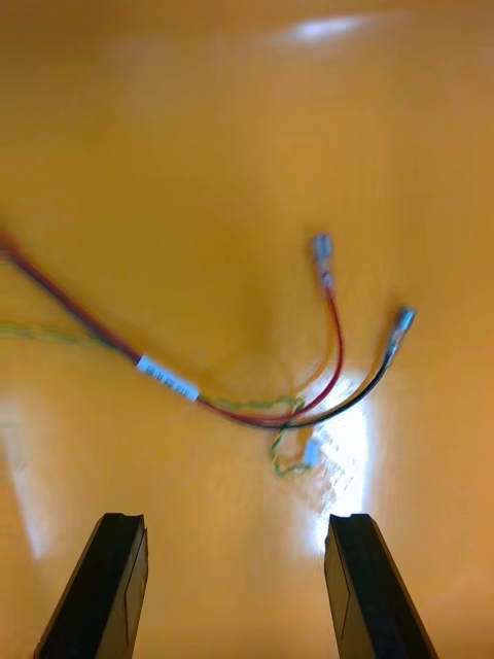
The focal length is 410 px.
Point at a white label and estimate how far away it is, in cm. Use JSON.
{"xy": [160, 374], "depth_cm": 14.6}
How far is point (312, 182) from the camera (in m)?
0.133
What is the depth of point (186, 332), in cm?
14.3
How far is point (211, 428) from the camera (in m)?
0.152
